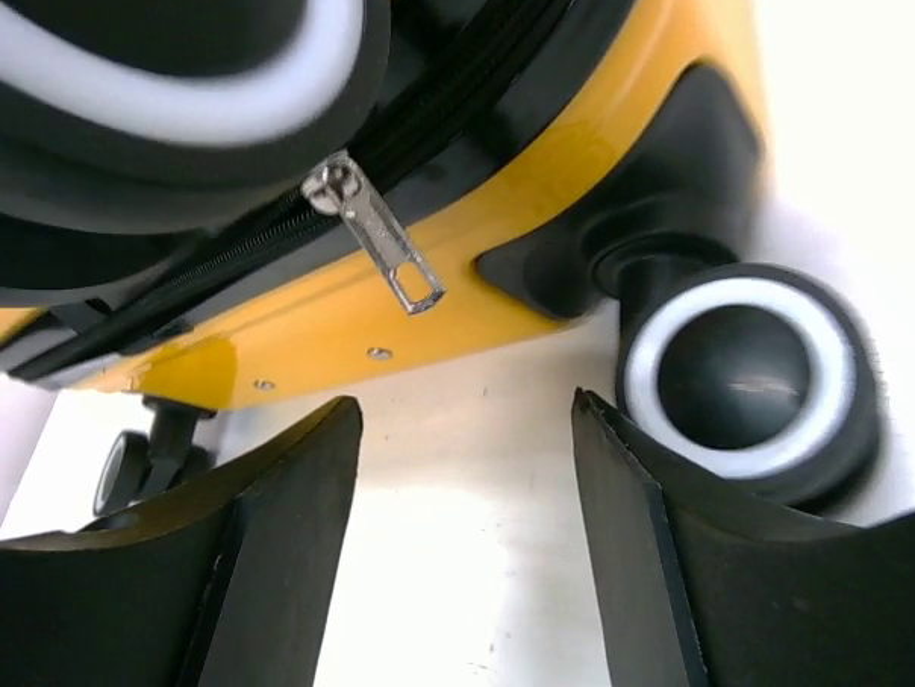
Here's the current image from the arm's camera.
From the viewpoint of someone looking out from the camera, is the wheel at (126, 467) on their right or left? Left.
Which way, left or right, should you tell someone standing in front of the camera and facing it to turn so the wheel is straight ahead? Right.
